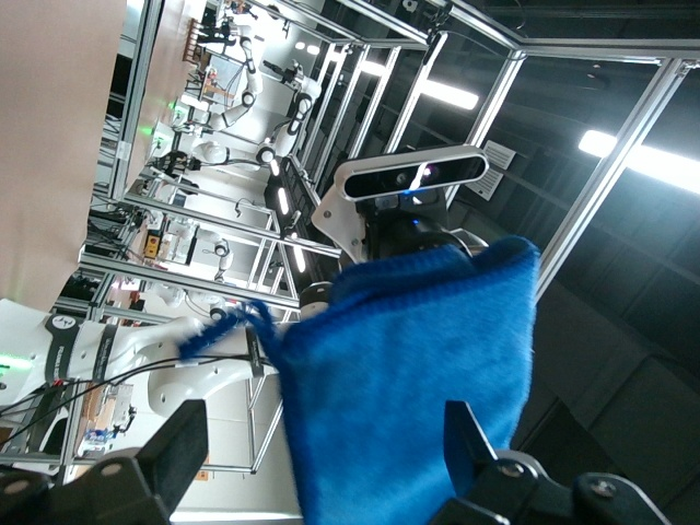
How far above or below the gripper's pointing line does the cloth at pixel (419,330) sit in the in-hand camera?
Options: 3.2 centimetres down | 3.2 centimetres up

3.2 centimetres up

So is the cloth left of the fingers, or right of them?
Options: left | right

right

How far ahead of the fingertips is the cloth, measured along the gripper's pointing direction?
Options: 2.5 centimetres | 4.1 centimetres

2.5 centimetres

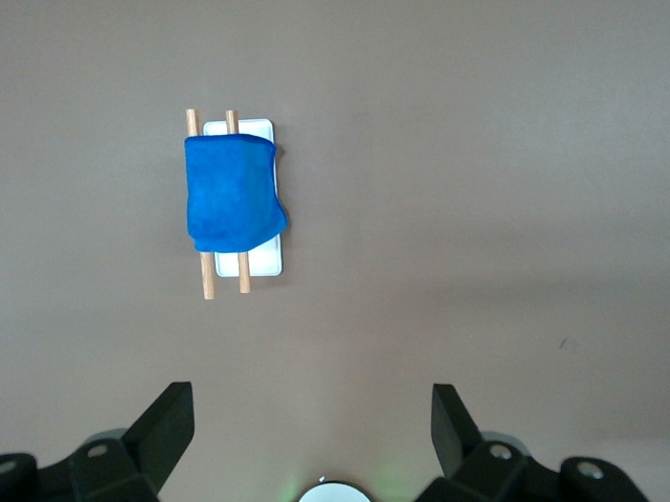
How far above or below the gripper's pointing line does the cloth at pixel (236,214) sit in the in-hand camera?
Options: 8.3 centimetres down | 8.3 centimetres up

8.3 centimetres up

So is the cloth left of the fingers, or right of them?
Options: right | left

left

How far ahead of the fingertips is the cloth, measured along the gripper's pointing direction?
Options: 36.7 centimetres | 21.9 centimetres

36.7 centimetres

